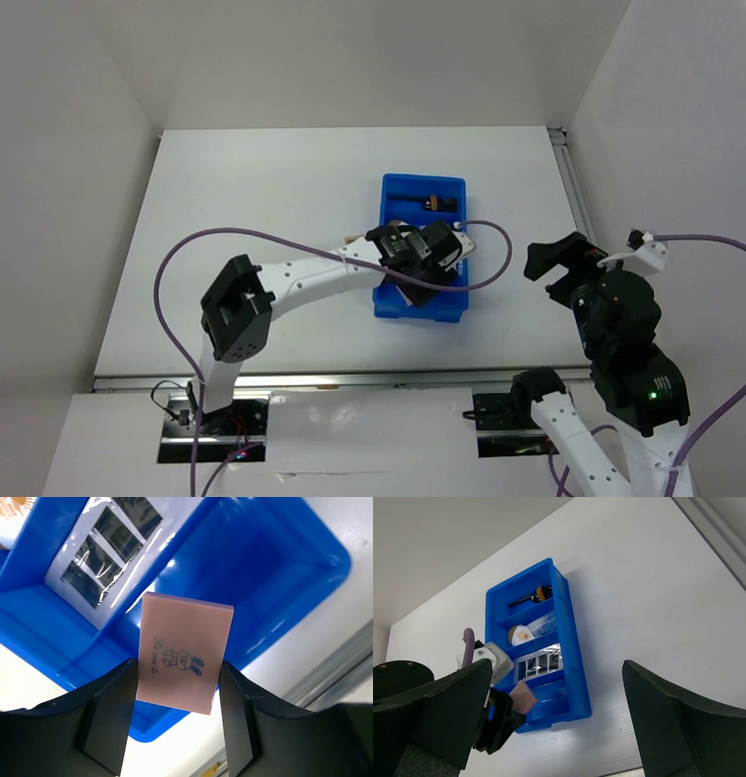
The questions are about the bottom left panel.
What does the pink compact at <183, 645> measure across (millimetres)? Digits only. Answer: 49
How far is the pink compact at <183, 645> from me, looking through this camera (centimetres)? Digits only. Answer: 13
